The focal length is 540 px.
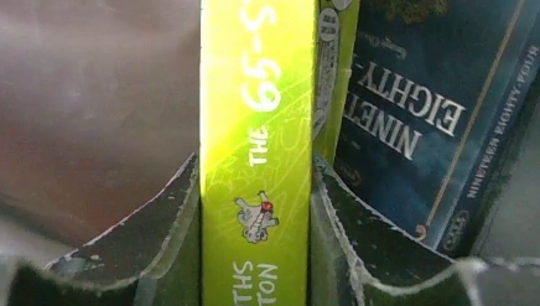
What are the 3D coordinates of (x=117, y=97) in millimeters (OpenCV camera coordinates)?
(-67, -25, 233)

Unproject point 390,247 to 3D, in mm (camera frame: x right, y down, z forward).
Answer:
(18, 14, 83)

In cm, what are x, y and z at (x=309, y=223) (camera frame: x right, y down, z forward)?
(0.8, 1.4, 10.9)

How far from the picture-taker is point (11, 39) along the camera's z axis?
21.8 cm

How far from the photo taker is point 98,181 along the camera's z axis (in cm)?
23.3

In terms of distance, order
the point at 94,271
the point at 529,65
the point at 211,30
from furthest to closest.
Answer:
the point at 529,65 → the point at 211,30 → the point at 94,271

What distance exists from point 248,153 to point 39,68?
0.497ft

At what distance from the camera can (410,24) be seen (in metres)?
0.240

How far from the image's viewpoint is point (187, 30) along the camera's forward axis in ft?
0.757

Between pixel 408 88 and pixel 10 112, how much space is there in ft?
0.567

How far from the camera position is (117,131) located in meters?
0.235

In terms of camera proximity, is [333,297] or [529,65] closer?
[333,297]

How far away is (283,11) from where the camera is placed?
4.07 inches

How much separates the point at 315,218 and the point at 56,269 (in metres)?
0.047

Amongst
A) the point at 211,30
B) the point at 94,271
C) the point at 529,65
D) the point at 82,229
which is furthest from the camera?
the point at 82,229

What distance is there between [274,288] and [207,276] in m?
0.014

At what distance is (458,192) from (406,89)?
51 millimetres

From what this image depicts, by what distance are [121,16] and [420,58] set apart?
0.437 feet

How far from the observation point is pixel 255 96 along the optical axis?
4.19 inches

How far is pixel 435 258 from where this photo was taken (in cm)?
8.0

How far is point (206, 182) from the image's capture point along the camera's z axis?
0.361 feet

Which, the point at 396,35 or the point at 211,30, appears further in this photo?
the point at 396,35

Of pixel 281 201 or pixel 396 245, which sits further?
pixel 281 201
